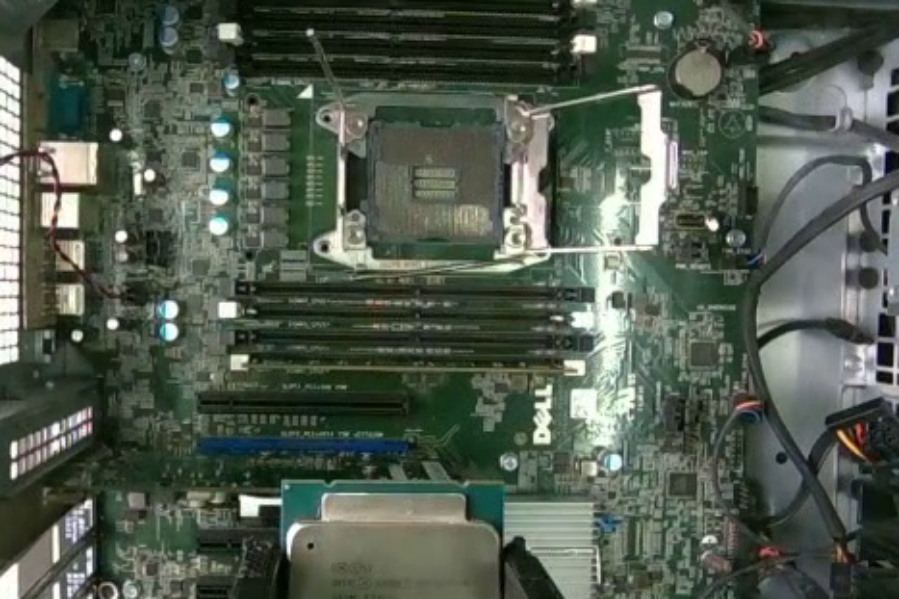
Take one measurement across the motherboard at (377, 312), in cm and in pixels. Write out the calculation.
Real size ≈ 29.3 cm
Opposite edges: (57, 309), (733, 316)
Size in the image = √((733 − 57)² + (316 − 309)²) = 676 px
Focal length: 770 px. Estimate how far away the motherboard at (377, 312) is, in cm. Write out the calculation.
Distance = focal length × real size ÷ size in the image = 770 × 29.3 ÷ 676 = 33.4 cm
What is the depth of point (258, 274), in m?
0.333
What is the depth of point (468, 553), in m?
0.149
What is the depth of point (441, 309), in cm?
33.1
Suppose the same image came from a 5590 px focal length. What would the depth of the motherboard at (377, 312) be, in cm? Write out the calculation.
Distance = focal length × real size ÷ size in the image = 5590 × 29.3 ÷ 676 = 242.3 cm
